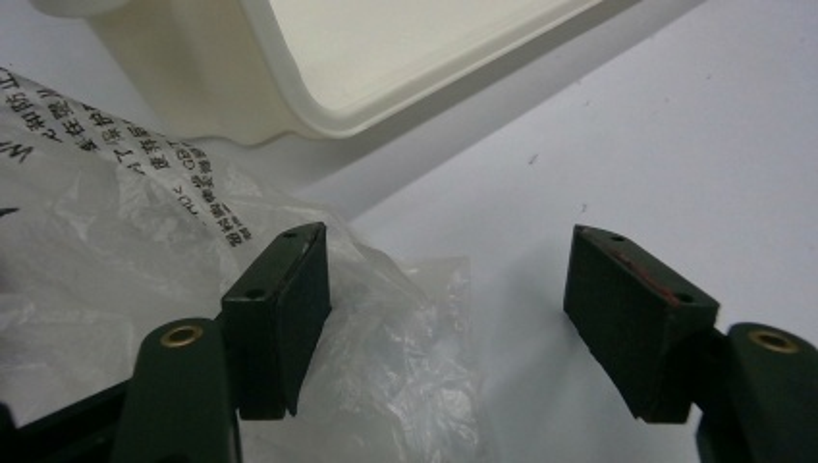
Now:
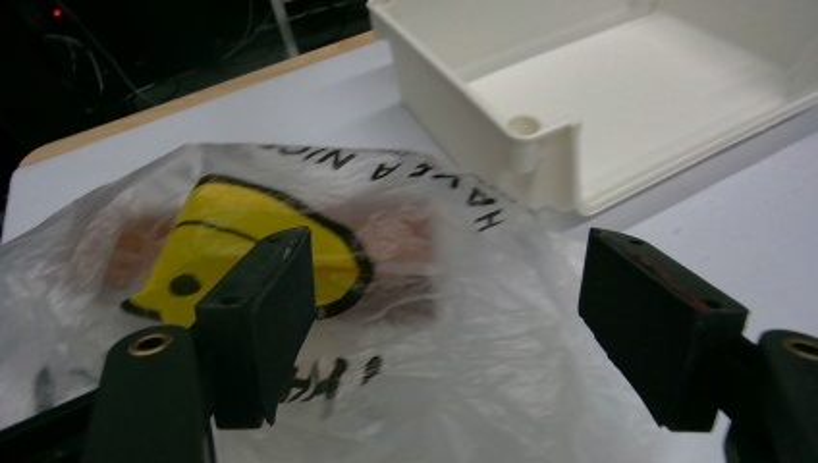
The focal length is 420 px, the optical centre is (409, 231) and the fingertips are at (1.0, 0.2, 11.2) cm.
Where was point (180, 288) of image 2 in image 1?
out of view
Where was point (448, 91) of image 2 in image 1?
out of view
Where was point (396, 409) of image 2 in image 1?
out of view
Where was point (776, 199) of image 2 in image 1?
[682, 93]
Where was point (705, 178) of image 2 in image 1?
[571, 65]
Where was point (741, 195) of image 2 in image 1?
[631, 89]
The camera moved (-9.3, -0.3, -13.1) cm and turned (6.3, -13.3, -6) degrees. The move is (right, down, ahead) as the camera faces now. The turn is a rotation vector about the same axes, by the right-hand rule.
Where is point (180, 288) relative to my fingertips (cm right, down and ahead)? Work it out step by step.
In image 1: out of view, so can't triangulate
Estimated depth ≈ 18.1 cm
Right of the camera = (x - centre x) × depth / focal length = (180 - 409) × 18.1 / 420 = -9.9 cm
Down from the camera = (y - centre y) × depth / focal length = (288 - 231) × 18.1 / 420 = 2.5 cm
Offset = (right, down, depth) - fingertips = (-9.9, 2.5, 18.1) - (1.0, 0.2, 11.2) = (-10.9, 2.3, 6.9) cm
Is that point where the fingertips would close? no
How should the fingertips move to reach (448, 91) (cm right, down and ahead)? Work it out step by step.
In image 1: out of view, so can't triangulate
Estimated depth ≈ 25.3 cm
Right of the camera = (x - centre x) × depth / focal length = (448 - 409) × 25.3 / 420 = 2.3 cm
Down from the camera = (y - centre y) × depth / focal length = (91 - 231) × 25.3 / 420 = -8.4 cm
Offset = (right, down, depth) - fingertips = (2.3, -8.4, 25.3) - (1.0, 0.2, 11.2) = (1.3, -8.6, 14.1) cm
Is that point where the fingertips would close? no
